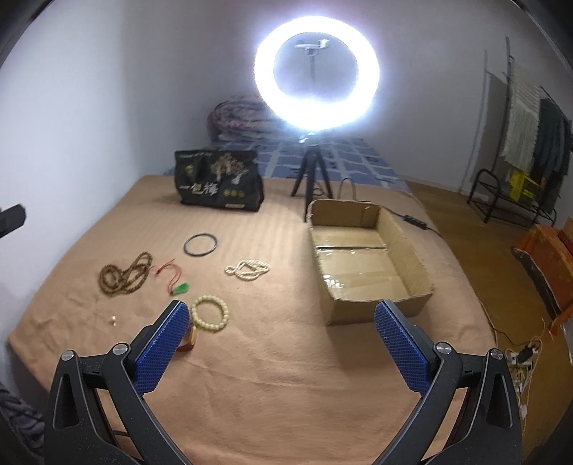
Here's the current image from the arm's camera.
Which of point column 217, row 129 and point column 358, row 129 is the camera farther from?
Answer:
Point column 358, row 129.
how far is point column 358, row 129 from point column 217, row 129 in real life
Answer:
About 41.6 inches.
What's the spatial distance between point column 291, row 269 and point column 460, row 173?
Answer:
About 83.9 inches.
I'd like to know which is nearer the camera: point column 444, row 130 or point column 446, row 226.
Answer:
Point column 446, row 226.
